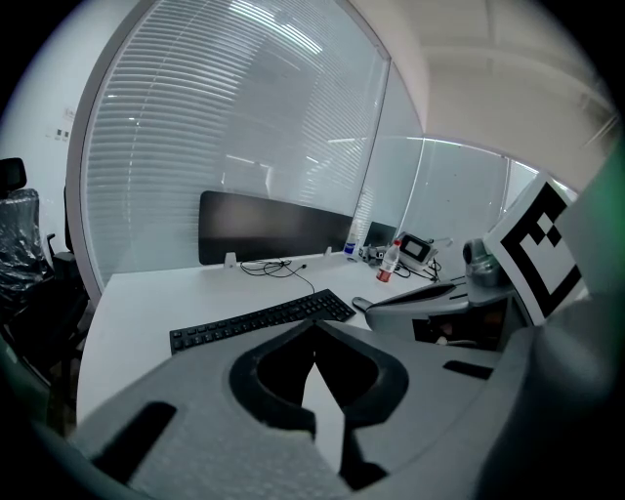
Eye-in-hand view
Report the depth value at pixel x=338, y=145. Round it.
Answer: 65cm
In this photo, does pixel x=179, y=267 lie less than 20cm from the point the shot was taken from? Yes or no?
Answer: No
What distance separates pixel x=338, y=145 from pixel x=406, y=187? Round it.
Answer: 133cm
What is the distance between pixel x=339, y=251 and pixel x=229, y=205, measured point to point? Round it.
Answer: 71cm
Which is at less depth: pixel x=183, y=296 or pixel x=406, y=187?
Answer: Pixel x=183, y=296
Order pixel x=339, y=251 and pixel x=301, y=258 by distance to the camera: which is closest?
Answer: Pixel x=301, y=258
